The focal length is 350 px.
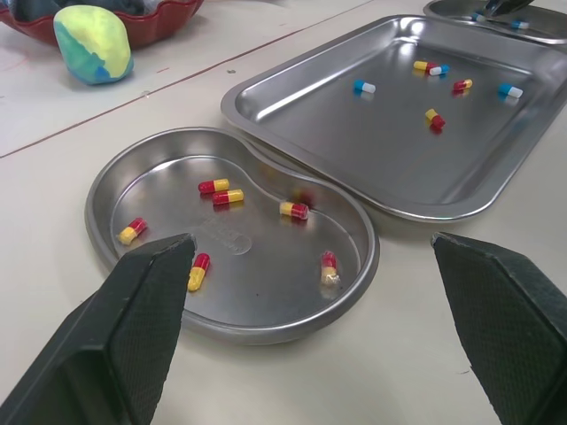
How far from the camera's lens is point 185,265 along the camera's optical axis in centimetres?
9.4

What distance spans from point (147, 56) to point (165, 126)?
0.511 feet

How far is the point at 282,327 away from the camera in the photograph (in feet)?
0.471

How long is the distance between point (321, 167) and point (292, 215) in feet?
0.113

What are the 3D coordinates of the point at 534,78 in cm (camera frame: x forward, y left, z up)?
(33.8, -24.4, 13.4)

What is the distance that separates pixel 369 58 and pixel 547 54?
171 mm

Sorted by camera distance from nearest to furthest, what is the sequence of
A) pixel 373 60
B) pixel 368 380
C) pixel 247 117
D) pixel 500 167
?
1. pixel 368 380
2. pixel 500 167
3. pixel 247 117
4. pixel 373 60

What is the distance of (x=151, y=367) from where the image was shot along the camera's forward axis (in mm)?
71

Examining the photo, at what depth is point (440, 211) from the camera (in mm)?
188

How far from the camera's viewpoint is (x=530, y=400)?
0.206ft

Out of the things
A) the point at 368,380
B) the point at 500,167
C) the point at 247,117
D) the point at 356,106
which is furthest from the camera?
the point at 356,106

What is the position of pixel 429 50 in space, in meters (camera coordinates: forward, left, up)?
(0.394, -0.164, 0.187)

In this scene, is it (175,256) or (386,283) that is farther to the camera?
(386,283)

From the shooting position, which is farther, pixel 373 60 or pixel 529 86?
pixel 373 60

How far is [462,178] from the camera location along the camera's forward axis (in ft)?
0.785

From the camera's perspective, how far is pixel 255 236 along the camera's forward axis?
0.678ft

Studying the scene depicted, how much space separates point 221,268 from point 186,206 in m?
0.056

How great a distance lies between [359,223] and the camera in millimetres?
190

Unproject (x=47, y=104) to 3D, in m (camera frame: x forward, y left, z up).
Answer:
(0.318, 0.221, 0.102)

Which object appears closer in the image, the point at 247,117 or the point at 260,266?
the point at 260,266

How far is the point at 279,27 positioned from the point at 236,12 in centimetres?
8.8

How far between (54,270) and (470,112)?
0.332 meters

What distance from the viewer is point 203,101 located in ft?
1.041
